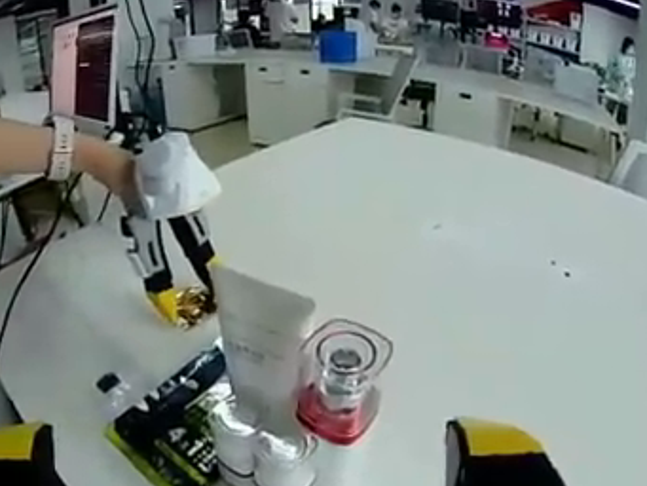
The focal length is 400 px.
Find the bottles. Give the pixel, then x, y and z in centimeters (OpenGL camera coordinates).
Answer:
(285, 477), at (-1.5, -11.8, -17.6)

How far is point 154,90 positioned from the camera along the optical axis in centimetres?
340.2

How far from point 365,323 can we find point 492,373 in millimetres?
150

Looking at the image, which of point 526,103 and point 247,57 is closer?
point 526,103

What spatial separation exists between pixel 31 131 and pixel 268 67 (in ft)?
9.117

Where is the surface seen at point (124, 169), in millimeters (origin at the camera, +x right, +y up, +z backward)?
(-184, 70, -336)

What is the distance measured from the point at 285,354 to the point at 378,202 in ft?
1.766

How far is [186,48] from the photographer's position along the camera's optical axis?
324.6 centimetres

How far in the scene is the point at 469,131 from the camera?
221.0 cm

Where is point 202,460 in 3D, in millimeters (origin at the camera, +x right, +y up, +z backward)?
(-90, -173, -272)

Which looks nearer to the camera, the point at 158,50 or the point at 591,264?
the point at 591,264

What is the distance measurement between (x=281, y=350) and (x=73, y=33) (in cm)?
78.1

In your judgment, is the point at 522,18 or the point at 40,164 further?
the point at 522,18

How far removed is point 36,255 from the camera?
50.9 centimetres

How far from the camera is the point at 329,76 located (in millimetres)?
2574

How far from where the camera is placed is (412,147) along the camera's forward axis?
993 mm

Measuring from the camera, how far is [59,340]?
37.0cm

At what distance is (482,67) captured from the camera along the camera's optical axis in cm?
335.3
